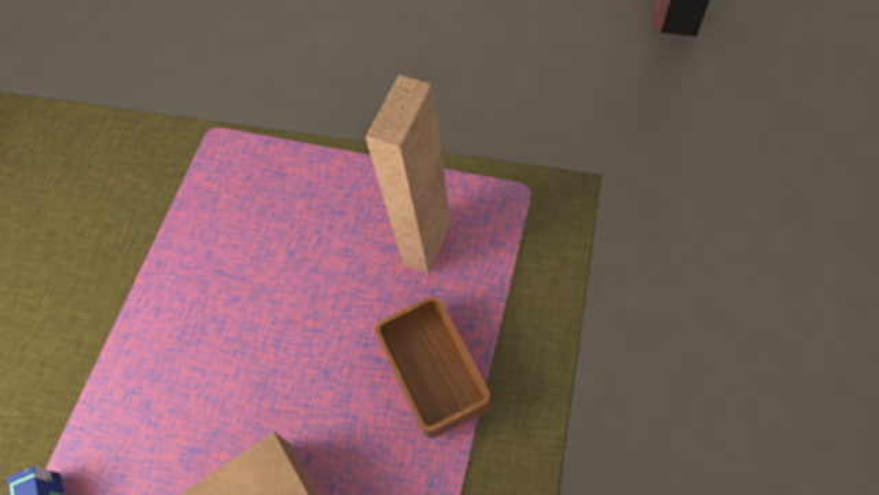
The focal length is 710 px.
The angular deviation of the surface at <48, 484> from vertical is 0 degrees.
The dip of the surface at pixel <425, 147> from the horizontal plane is 90 degrees.
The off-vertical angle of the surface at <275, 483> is 90 degrees.
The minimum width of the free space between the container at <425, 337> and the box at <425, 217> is 0.038 m.
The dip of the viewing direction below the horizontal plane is 64 degrees.
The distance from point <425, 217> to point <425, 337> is 0.123 m.
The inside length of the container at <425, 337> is 0.106 m.
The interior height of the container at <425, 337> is 0.028 m.
